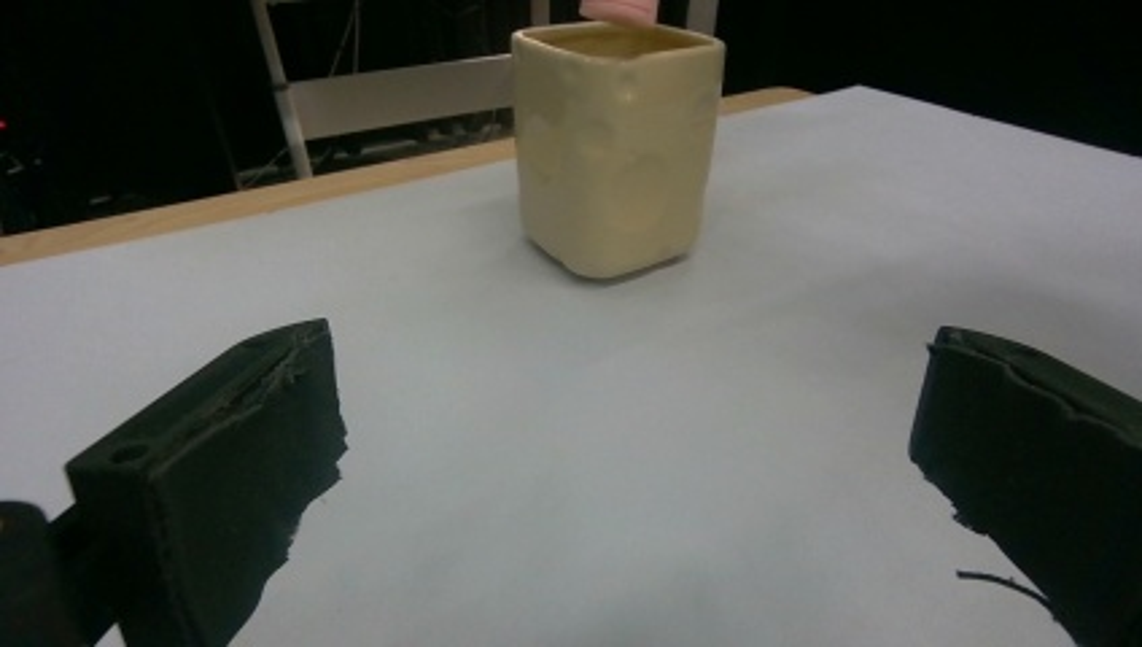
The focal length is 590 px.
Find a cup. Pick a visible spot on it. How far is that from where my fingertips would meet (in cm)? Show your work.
Where the fingertips would meet: pixel (620, 363), depth ~ 11.4 cm
Cup: pixel (615, 84), depth ~ 24.3 cm
Ahead = object depth - fingertip depth = 24.3 - 11.4 = 12.9 cm
Right of the fingertips ~ 0.9 cm
Down from the fingertips ~ -10.7 cm
Distance = sqrt(ahead**2 + right**2 + down**2) = sqrt(12.9**2 + 0.9**2 + (-10.7)**2) = 16.8 cm
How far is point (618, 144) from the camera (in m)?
0.259
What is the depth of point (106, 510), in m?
0.055
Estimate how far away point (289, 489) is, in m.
0.074
